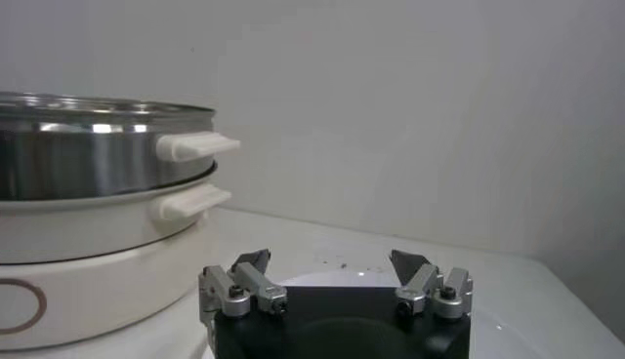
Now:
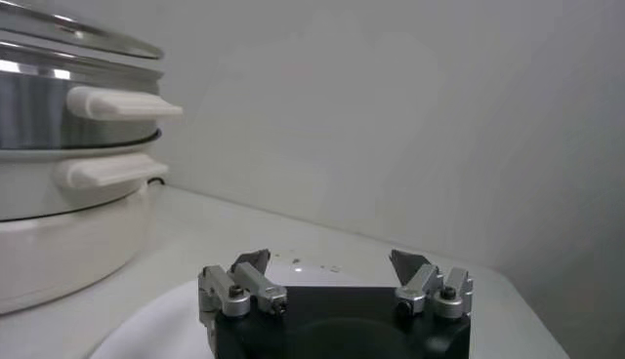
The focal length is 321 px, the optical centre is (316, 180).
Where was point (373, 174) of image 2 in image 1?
[405, 178]
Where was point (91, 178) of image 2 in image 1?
[179, 210]
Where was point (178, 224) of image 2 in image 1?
[232, 242]
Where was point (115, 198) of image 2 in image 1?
[189, 224]
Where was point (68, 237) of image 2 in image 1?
[160, 262]
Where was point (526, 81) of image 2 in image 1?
[545, 77]
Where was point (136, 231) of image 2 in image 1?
[205, 252]
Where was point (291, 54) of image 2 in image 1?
[317, 75]
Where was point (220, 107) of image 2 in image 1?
[256, 131]
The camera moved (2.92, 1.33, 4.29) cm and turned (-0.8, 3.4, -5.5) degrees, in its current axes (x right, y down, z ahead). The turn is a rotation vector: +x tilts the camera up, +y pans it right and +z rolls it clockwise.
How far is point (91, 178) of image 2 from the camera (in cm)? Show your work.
Match in image 1: (179, 210)
Lens distortion: small
With the camera's turn undone = (179, 210) rotated by (0.8, -3.4, 5.5) degrees = (154, 192)
Shift in x = 154 − 91 = 63 px
Pixels from centre = 154 − 316 = -162 px
Depth = (focal length × move right − pixels from centre × move ahead) / shift = (321 × 2.92 − (-162) × 4.29) / 63 = (937.32 − (-694.98)) / 63 = 1632.3 / 63 = 25.9 cm
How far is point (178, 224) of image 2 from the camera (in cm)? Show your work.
Match in image 1: (232, 242)
Lens distortion: small
With the camera's turn undone = (232, 242) rotated by (0.8, -3.4, 5.5) degrees = (206, 229)
Shift in x = 206 − 178 = 28 px
Pixels from centre = 206 − 316 = -110 px
Depth = (focal length × move right − pixels from centre × move ahead) / shift = (321 × 2.92 − (-110) × 4.29) / 28 = (937.32 − (-471.9)) / 28 = 1409.22 / 28 = 50.3 cm
